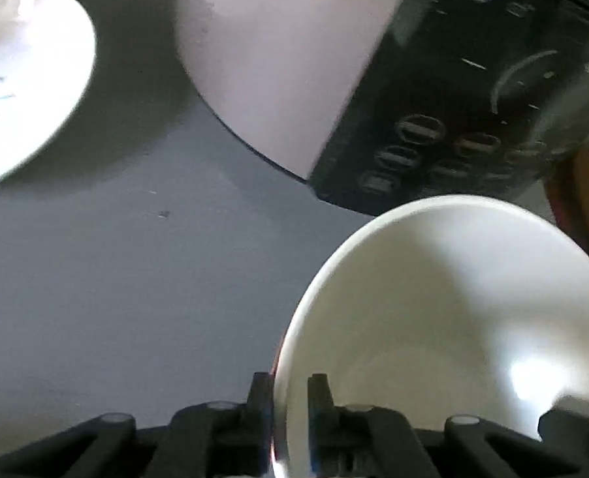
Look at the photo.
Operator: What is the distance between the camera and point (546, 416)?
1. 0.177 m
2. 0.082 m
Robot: 1
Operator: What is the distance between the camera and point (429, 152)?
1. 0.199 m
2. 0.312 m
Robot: 1
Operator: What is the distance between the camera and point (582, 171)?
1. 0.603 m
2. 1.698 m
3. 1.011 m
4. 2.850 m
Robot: 1
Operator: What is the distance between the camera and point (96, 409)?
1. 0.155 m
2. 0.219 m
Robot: 2
